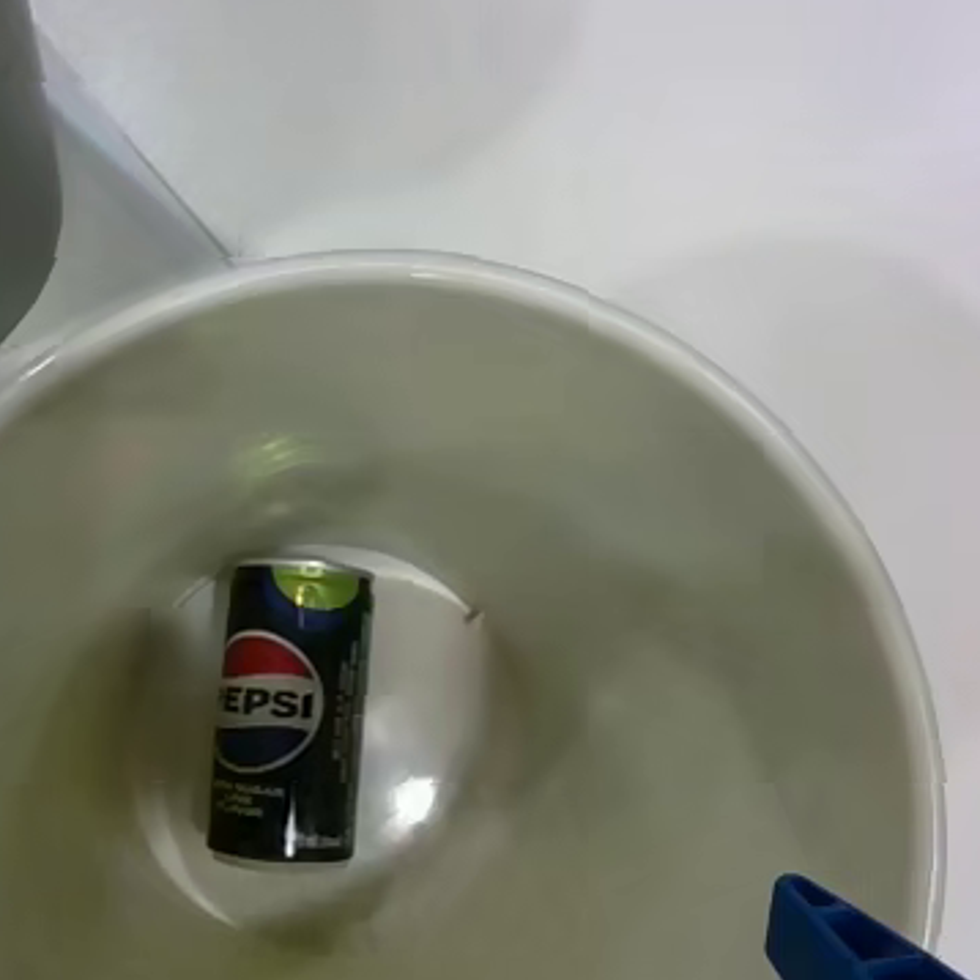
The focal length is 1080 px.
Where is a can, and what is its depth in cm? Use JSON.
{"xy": [288, 715], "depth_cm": 35.7}
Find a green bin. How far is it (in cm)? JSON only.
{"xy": [620, 529], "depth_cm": 27.2}
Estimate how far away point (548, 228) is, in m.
0.441
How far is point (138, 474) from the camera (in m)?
0.255
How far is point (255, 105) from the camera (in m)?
0.428
